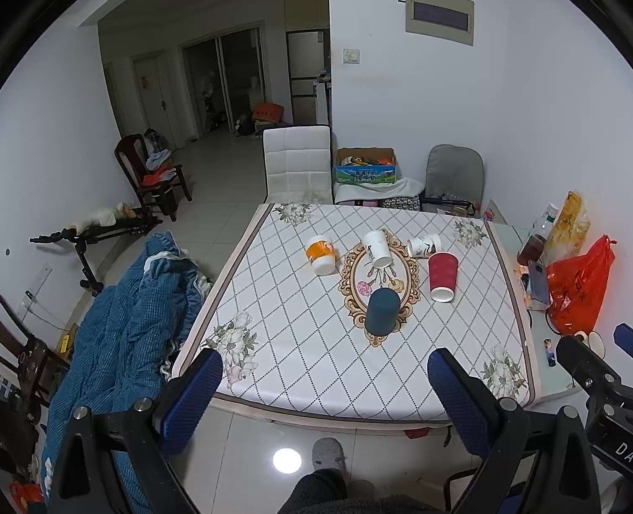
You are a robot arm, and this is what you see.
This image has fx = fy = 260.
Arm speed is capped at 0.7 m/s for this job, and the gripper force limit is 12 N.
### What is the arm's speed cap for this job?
0.7 m/s

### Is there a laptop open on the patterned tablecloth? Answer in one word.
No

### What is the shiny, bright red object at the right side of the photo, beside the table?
It is a plastic bag.

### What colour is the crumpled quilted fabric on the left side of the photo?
The quilted fabric is blue.

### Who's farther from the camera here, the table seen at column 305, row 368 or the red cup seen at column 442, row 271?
the red cup

